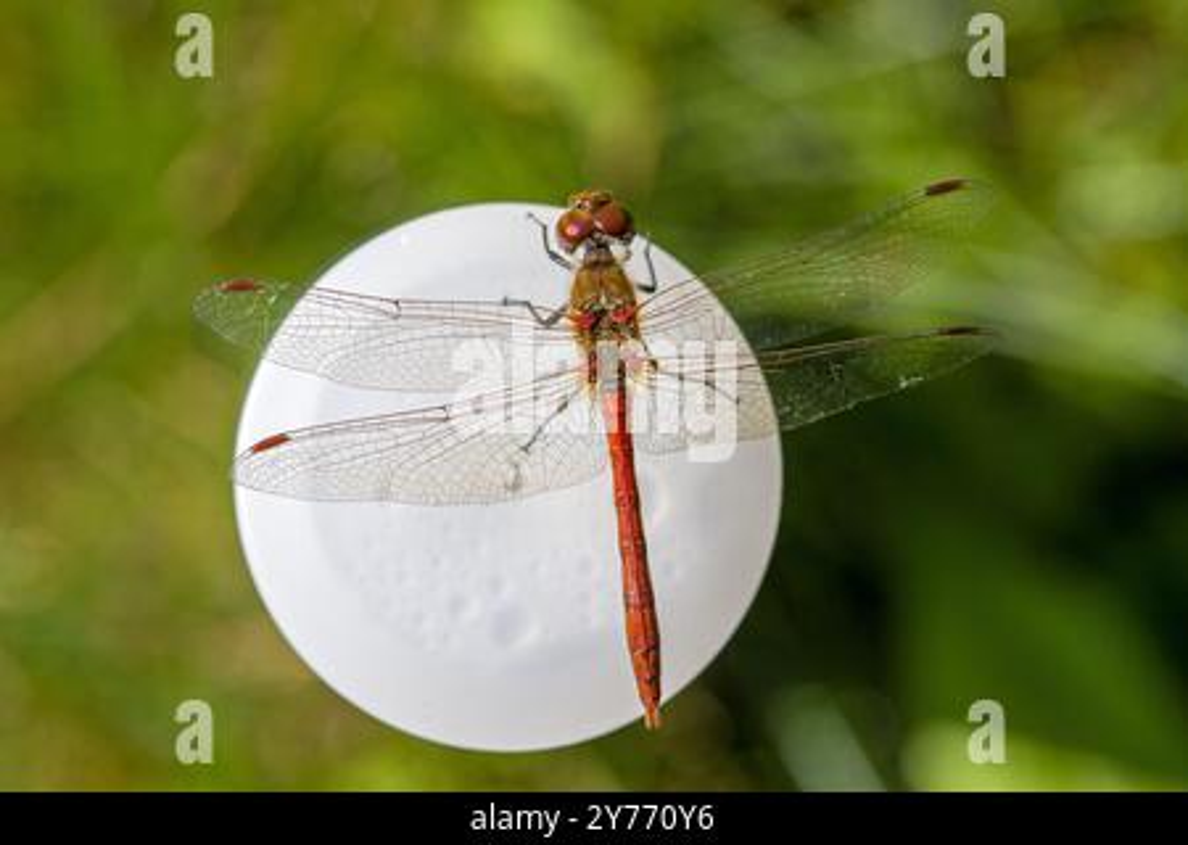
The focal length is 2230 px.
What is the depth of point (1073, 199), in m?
0.207
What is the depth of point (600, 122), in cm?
20.9
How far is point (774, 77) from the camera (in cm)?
21.3
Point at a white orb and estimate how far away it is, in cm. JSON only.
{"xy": [510, 563], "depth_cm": 15.9}
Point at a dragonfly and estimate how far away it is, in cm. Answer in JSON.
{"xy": [600, 371], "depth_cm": 17.0}
